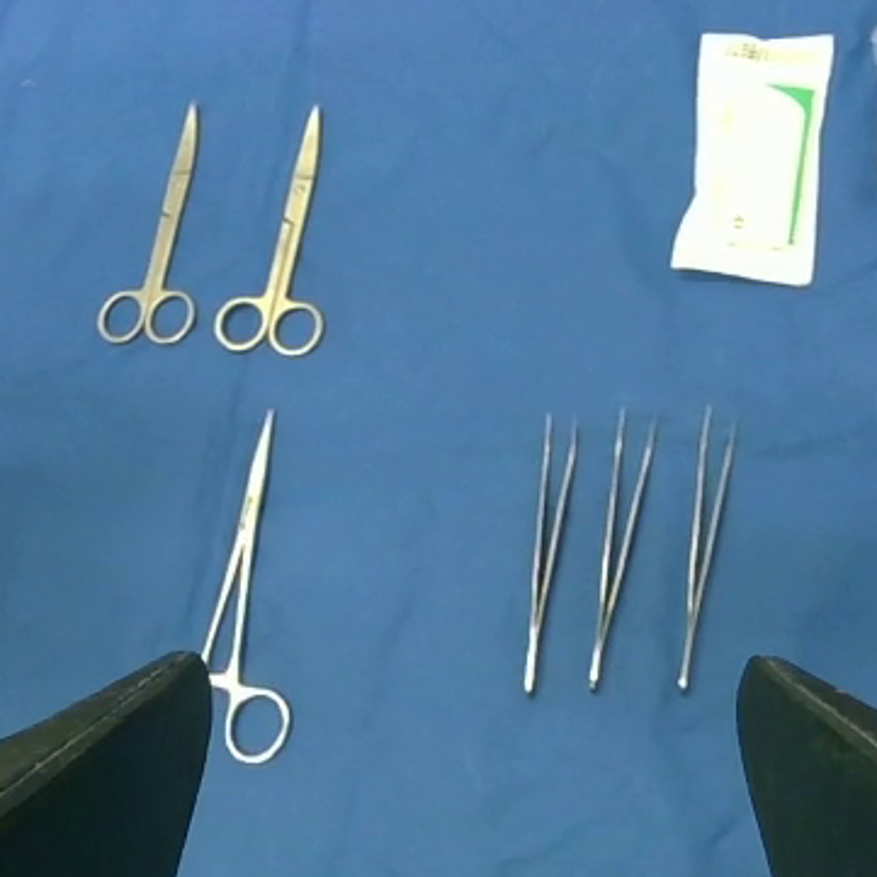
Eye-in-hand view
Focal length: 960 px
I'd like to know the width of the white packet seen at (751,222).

5.4 cm.

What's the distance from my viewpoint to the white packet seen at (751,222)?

42.4 cm.

